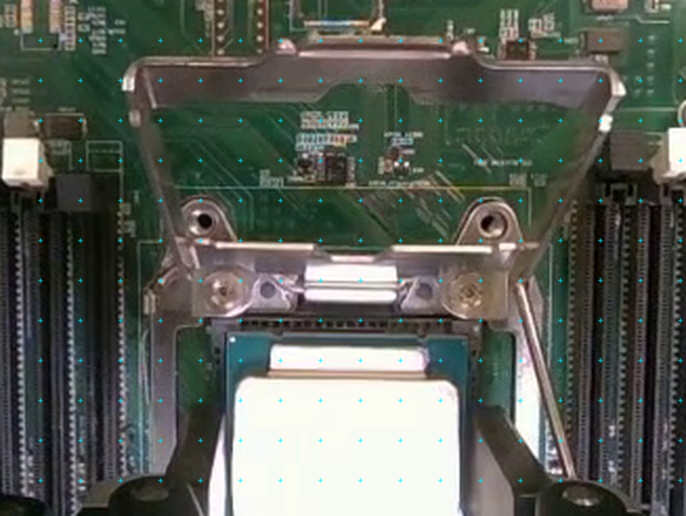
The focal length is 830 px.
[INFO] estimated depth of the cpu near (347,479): 162 mm
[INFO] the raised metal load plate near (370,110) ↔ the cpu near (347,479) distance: 71 mm
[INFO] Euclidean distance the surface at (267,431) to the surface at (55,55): 83 mm
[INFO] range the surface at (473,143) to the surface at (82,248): 78 mm
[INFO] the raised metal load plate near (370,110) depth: 159 mm
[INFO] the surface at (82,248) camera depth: 158 mm
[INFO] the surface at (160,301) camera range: 159 mm
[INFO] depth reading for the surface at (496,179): 162 mm
